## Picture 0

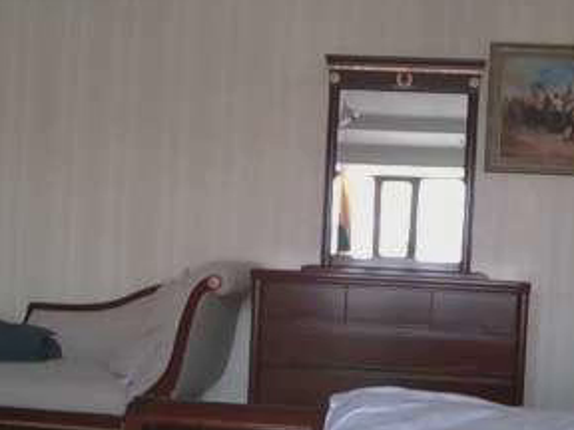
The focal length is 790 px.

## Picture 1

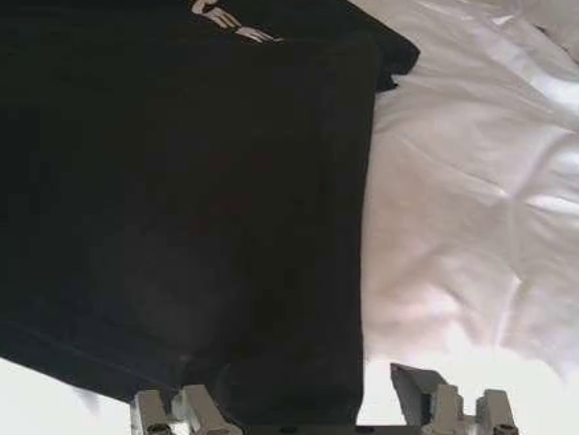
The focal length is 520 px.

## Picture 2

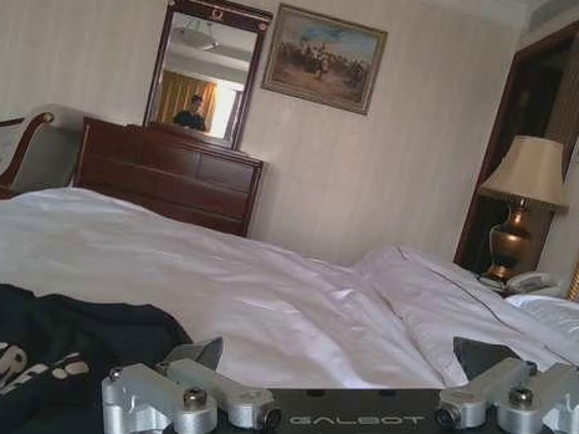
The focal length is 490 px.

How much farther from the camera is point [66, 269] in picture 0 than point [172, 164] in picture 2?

0.81 m

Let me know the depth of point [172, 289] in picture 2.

0.94 m

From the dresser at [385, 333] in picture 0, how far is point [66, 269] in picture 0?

1.68 m

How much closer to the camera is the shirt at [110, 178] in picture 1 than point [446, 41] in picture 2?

3.24 m

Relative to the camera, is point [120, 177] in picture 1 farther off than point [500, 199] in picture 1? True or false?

False

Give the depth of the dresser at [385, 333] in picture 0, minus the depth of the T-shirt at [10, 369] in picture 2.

2.70 m

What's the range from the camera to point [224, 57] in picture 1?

0.47 m

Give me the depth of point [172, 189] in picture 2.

3.20 m

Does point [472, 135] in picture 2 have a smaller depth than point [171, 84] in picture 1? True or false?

False

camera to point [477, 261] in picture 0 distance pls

3.65 m

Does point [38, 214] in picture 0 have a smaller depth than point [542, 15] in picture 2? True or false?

False

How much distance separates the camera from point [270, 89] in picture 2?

3.59 m

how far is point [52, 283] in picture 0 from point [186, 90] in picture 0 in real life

1.15 m

